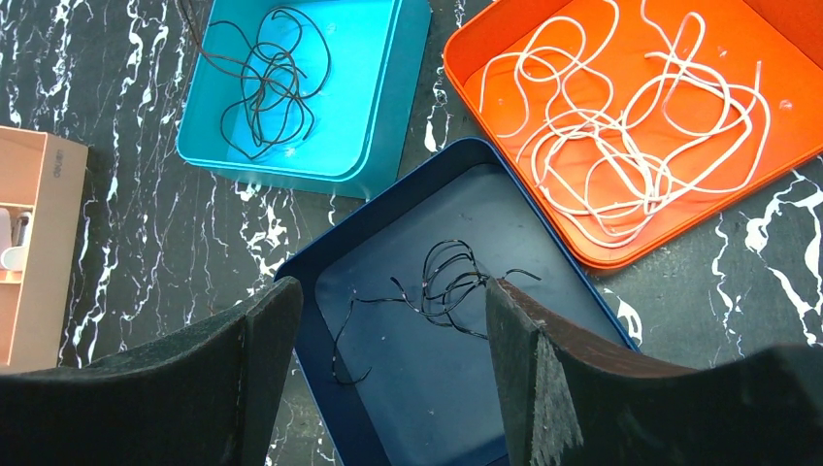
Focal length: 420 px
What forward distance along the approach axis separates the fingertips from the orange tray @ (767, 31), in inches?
7.2 inches

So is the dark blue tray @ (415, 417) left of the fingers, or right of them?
right

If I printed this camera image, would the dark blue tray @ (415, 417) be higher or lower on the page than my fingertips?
lower

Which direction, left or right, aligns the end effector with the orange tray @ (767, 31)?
right

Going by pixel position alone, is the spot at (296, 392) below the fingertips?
yes

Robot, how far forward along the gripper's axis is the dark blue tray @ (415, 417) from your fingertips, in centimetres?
1.2 centimetres

